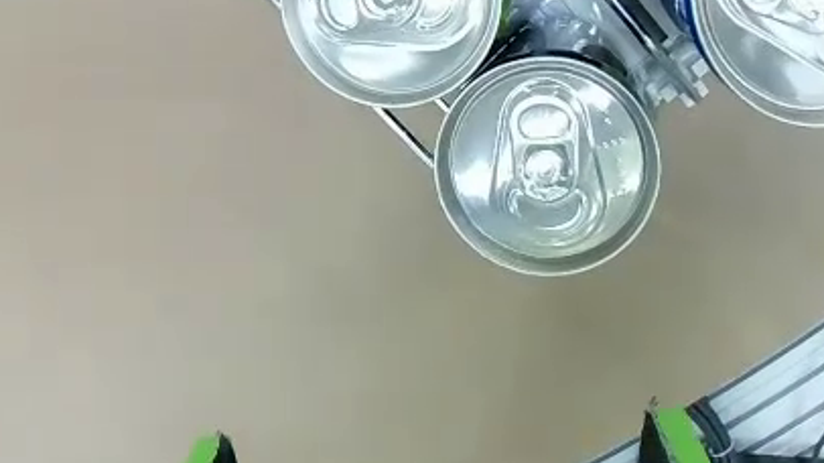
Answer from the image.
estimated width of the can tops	5.1 centimetres
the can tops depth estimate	16.3 centimetres
